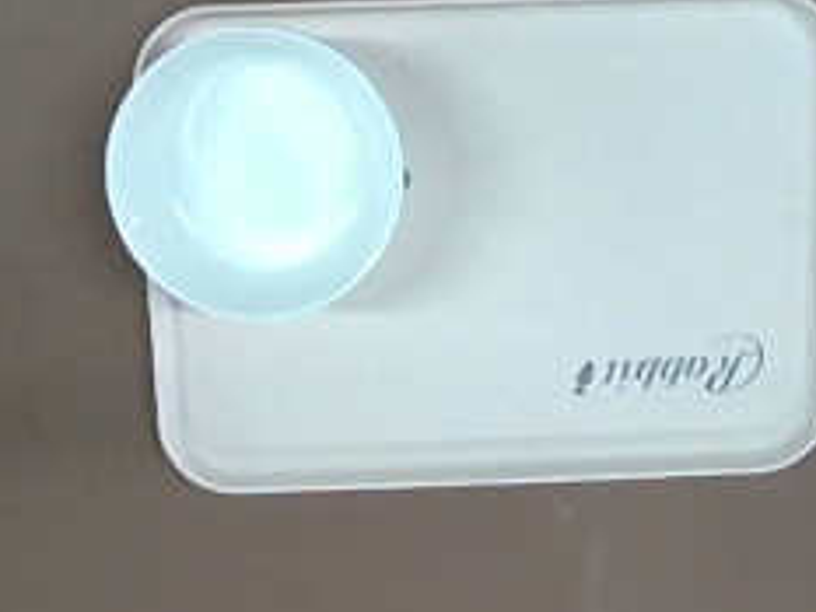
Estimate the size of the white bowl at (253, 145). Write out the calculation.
Real size ~ 11.8 cm
Opposite edges: (106, 173), (400, 173)
Size in the image = 400 - 106 = 294 px
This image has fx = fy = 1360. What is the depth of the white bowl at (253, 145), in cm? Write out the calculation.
Distance from the camera = focal length * real size / size in the image = 1360 * 11.8 / 294 = 54.6 cm
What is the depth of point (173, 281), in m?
0.556
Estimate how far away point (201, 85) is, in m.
0.565
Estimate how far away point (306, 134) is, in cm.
57.6
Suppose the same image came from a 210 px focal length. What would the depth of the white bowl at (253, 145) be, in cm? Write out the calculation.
Distance from the camera = focal length * real size / size in the image = 210 * 11.8 / 294 = 8.4 cm
